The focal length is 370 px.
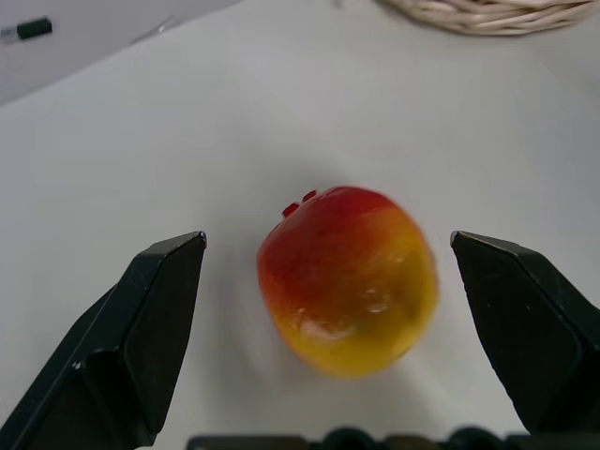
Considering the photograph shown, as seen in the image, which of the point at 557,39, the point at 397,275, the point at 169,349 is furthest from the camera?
the point at 557,39

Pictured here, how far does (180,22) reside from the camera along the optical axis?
283 mm

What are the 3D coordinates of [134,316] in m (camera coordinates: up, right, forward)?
(-0.016, -0.028, 0.064)

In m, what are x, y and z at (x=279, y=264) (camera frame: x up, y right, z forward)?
(-0.014, -0.007, 0.132)

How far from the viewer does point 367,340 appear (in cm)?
12.0

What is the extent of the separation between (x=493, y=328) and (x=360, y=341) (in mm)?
46

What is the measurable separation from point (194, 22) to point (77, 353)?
0.288 meters

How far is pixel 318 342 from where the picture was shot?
12.2 cm

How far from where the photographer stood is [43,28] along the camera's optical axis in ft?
0.952

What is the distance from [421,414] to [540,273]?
84 millimetres

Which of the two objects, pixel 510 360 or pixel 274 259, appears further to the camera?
pixel 274 259

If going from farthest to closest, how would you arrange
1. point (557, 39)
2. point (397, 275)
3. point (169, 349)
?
1. point (557, 39)
2. point (397, 275)
3. point (169, 349)

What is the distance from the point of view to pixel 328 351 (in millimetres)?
122

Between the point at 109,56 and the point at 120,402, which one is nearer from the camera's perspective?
the point at 120,402

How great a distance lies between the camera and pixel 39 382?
2.21 inches

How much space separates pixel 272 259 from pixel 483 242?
72mm

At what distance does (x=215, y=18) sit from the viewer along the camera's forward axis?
28.1 cm

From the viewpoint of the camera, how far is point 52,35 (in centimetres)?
29.1

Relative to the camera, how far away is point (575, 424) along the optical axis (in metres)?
0.063

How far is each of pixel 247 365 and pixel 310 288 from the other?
5.8 centimetres

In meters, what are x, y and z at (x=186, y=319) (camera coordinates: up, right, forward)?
(-0.022, -0.027, 0.088)

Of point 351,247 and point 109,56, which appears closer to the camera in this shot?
point 351,247
